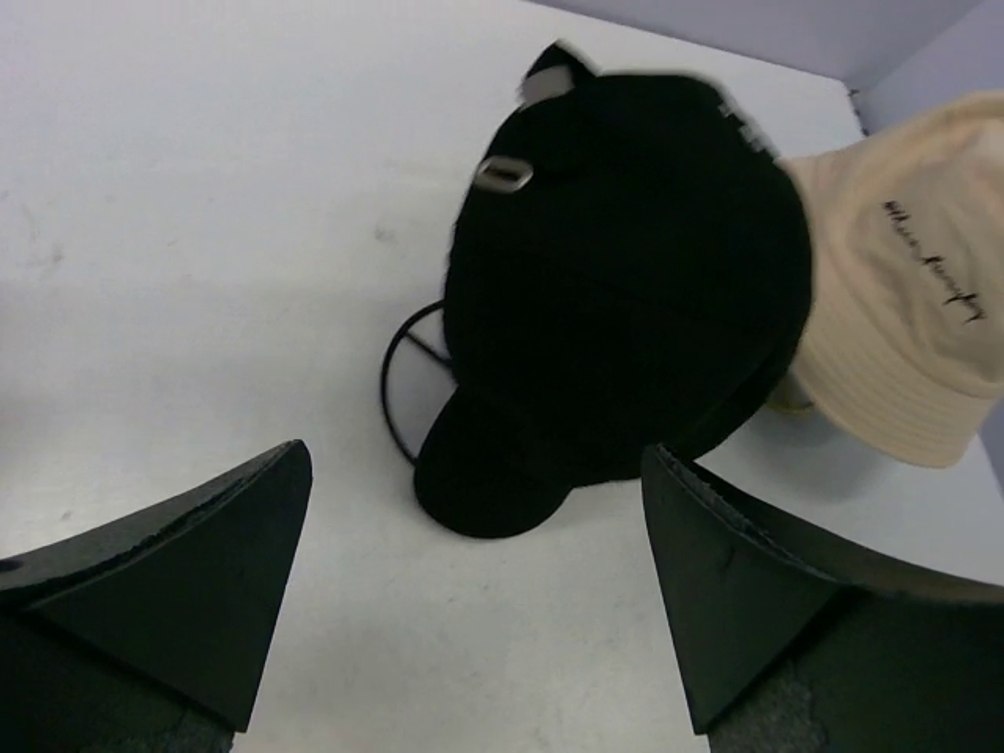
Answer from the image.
Prompt: Is the breadth of the cap at (625, 298) smaller than 0.3 meters? Yes or no?
Response: Yes

Prompt: Between the cap at (625, 298) and the beige bucket hat at (901, 352), how far is it? Roughly is fine. Reply in plain English.
Response: Roughly 0.28 meters in a straight line.

Prompt: What distance separates the beige bucket hat from the camera? Roughly is fine. Reply in plain English.
Response: Looks like 0.39 meters.

